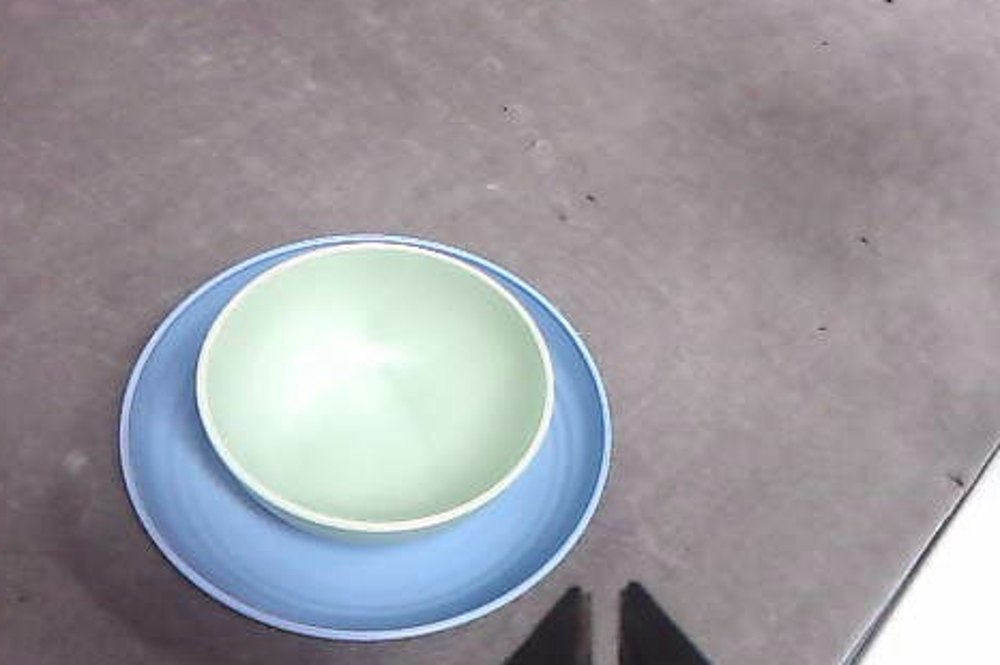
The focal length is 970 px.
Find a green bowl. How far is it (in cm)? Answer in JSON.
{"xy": [372, 380], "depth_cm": 44.7}
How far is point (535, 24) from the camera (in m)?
0.632
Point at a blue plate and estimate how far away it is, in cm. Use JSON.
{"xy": [312, 584], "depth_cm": 38.4}
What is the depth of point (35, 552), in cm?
37.8
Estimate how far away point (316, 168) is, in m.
0.521
